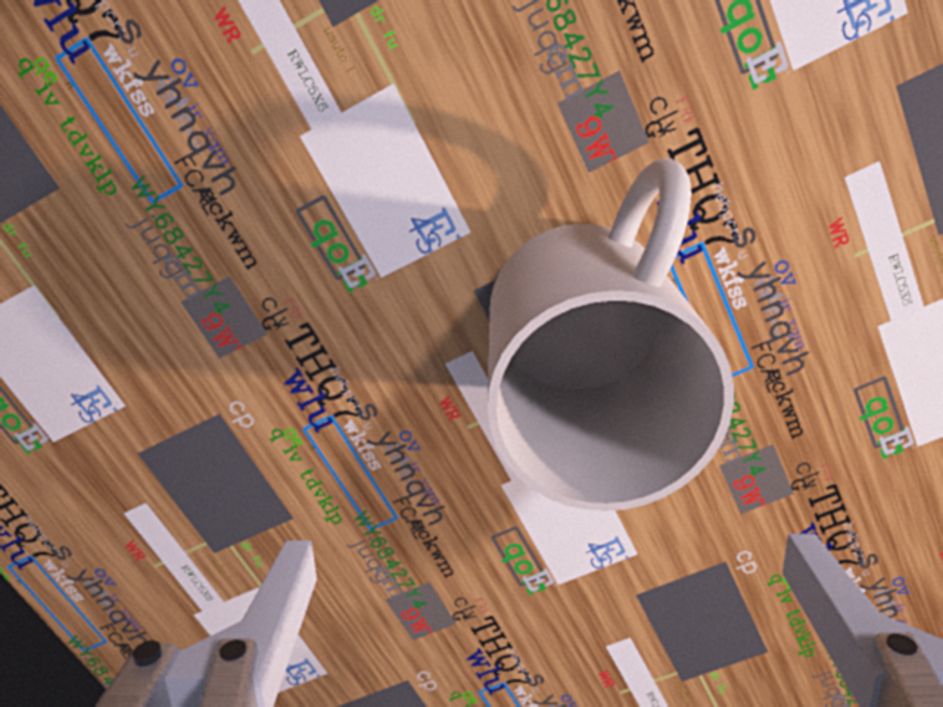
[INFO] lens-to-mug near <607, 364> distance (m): 0.33
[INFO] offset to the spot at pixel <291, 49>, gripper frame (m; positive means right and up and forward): (-0.09, +0.11, +0.18)
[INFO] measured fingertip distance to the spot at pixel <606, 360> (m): 0.18
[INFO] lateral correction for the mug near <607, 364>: right
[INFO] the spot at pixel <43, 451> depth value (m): 0.36
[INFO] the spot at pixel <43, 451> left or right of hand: left
